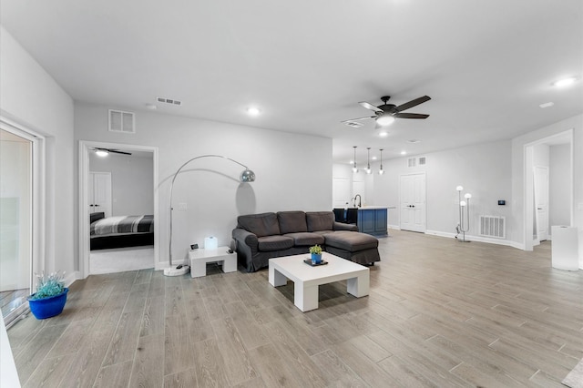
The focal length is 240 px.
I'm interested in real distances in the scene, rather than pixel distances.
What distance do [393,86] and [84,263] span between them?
5.38m

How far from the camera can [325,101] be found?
3875mm

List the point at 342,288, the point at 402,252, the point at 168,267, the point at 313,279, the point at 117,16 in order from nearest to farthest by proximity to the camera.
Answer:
the point at 117,16, the point at 313,279, the point at 342,288, the point at 168,267, the point at 402,252

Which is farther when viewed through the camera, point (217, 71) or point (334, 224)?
point (334, 224)

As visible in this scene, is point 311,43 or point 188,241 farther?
point 188,241

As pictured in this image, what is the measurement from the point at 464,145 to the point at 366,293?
6160 mm

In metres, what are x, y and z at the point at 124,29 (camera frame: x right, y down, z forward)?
(-1.52, -1.49, 2.22)

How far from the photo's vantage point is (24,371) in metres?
1.85

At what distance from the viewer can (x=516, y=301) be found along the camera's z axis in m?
3.02

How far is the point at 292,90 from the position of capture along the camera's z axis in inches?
137

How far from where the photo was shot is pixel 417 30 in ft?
7.24

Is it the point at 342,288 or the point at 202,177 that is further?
the point at 202,177

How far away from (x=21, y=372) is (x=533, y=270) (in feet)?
21.9

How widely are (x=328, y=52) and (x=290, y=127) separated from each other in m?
2.74

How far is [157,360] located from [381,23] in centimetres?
340

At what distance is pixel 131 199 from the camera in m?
8.23

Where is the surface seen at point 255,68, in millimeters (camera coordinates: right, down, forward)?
(-425, -1481, 2891)

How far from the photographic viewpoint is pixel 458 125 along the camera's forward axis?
507cm

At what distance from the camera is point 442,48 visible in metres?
2.48

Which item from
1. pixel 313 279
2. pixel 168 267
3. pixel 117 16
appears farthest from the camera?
pixel 168 267

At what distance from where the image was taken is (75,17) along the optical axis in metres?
2.08

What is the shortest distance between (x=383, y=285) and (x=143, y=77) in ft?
14.1

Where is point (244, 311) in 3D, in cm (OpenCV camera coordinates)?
(-54, 135, 282)
